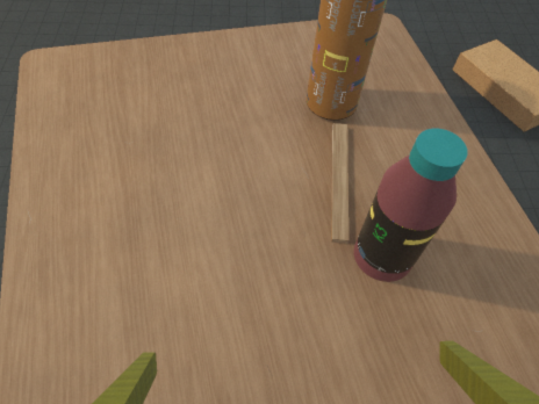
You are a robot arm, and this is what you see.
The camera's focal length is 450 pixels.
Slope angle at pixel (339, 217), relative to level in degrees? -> 0°.
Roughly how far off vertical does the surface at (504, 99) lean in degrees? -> 1°.
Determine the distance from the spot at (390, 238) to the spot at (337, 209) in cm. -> 9 centimetres.
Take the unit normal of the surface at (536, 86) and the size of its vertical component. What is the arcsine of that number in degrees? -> 90°.
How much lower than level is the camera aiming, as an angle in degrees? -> 54°.
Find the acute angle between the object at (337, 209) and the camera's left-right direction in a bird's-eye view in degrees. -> 85°.
